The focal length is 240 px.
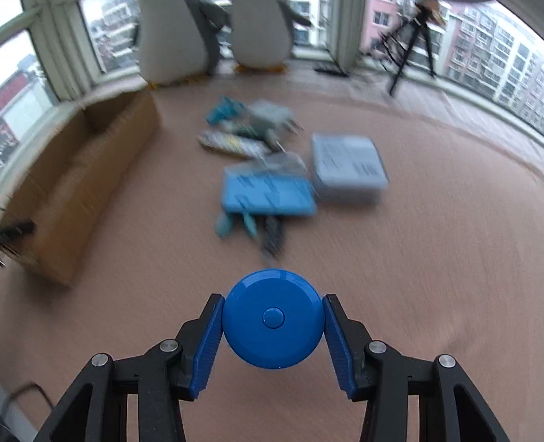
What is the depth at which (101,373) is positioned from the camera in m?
0.05

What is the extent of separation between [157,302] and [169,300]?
1.2 cm

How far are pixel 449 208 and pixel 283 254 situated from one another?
19.8 cm

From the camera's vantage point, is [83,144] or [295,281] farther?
[83,144]

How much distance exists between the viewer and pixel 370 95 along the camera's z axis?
1.172ft

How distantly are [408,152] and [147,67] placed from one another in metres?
0.48

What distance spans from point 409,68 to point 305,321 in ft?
1.99

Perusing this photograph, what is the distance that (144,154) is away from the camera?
0.28m

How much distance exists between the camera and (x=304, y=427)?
124 mm

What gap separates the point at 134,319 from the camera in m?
0.17

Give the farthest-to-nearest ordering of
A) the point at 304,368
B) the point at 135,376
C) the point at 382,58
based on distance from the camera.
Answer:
the point at 382,58, the point at 304,368, the point at 135,376

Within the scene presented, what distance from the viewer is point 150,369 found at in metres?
0.06

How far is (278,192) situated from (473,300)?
219 mm

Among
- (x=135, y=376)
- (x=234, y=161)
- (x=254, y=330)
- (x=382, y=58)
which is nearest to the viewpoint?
(x=135, y=376)

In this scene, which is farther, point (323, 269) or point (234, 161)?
point (234, 161)

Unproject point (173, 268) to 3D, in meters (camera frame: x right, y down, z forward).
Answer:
(-0.085, 0.040, 0.196)

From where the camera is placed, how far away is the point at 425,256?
0.634 ft

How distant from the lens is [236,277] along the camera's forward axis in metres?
0.19

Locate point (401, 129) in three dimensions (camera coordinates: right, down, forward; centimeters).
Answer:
(18.6, -13.5, 30.0)

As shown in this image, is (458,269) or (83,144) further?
(83,144)

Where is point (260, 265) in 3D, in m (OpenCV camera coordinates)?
(-0.009, 0.036, 0.196)

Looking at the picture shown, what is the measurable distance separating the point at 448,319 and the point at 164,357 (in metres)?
0.21

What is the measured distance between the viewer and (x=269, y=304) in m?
0.11
